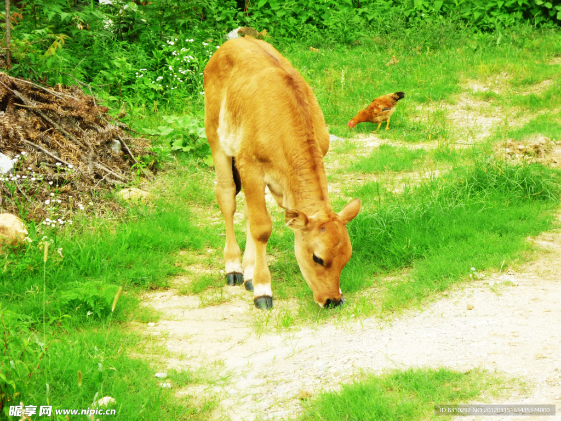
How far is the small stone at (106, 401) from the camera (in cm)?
673.0
